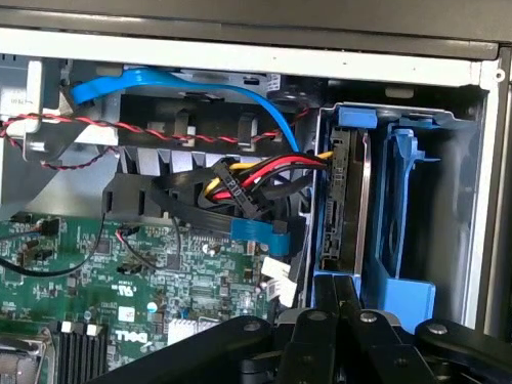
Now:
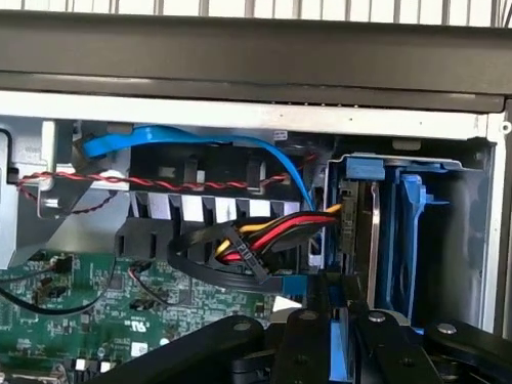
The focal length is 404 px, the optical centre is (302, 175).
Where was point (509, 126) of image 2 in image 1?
[502, 74]
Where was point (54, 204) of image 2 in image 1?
[41, 148]
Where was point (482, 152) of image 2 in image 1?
[475, 106]
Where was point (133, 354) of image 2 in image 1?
[120, 319]
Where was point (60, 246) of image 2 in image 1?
[47, 209]
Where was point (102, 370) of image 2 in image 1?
[89, 332]
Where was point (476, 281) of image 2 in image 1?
[465, 233]
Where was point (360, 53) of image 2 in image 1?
out of view
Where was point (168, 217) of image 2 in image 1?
[157, 174]
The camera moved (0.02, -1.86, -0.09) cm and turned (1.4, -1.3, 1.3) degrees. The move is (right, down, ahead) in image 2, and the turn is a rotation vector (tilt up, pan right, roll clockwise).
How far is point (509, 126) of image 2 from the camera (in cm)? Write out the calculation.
Match in image 1: (502, 74)
Lens distortion: small
With the camera's turn undone = (502, 74) rotated by (-1.4, 1.3, -1.3) degrees = (510, 79)
Disparity in y = 79 - 126 = -47 px
Pixels from centre = 79 - 175 = -96 px
Depth = (focal length * move down - pixels from centre * move ahead) / disparity = (404 * (-1.86) - (-96) * (-0.09)) / (-47) = (-751.44 - 8.64) / (-47) = -760.08 / (-47) = 16.2 cm
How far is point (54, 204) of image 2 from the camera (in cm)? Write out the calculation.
Match in image 1: (41, 148)
Lens distortion: small
With the camera's turn undone = (41, 148) rotated by (-1.4, 1.3, -1.3) degrees = (54, 164)
Disparity in y = 164 - 204 = -40 px
Pixels from centre = 164 - 175 = -11 px
Depth = (focal length * move down - pixels from centre * move ahead) / disparity = (404 * (-1.86) - (-11) * (-0.09)) / (-40) = (-751.44 - 0.99) / (-40) = -752.43 / (-40) = 18.8 cm
